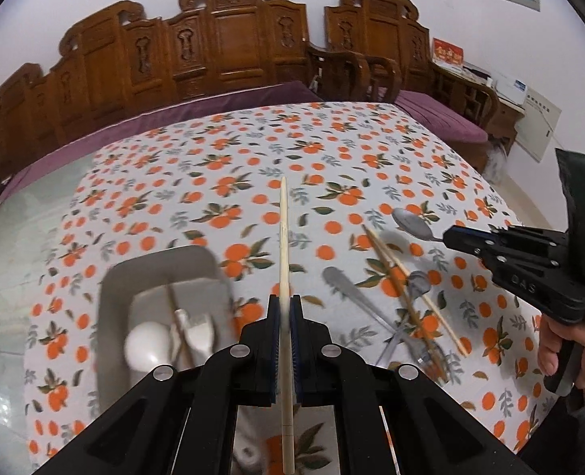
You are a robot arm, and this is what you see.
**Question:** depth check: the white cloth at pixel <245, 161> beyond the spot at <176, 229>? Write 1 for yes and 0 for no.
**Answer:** 1

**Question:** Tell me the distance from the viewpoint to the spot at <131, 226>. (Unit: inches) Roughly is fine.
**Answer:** 12 in

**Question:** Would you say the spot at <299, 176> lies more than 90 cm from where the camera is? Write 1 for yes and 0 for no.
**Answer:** 0

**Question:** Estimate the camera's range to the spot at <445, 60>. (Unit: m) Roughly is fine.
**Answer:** 1.07 m

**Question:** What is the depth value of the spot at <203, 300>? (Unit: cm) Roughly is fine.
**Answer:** 23 cm

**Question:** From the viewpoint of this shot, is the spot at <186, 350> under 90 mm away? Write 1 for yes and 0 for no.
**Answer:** 0

